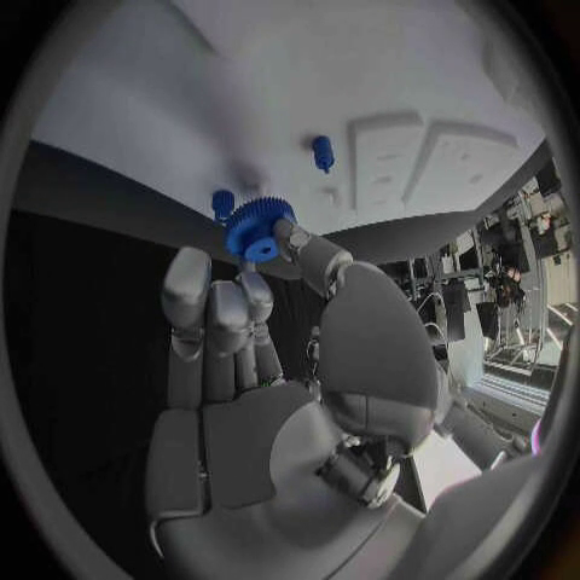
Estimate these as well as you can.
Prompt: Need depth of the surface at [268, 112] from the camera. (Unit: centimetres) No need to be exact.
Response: 7 cm or so.

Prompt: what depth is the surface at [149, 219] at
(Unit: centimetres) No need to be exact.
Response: 15 cm or so.

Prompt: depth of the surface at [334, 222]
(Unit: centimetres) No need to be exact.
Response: 23 cm.

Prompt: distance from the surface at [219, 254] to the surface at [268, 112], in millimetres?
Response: Just about 275 mm.

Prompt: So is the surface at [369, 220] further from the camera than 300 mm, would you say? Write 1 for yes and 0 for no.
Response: 0

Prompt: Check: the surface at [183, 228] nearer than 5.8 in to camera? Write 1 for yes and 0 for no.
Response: 0

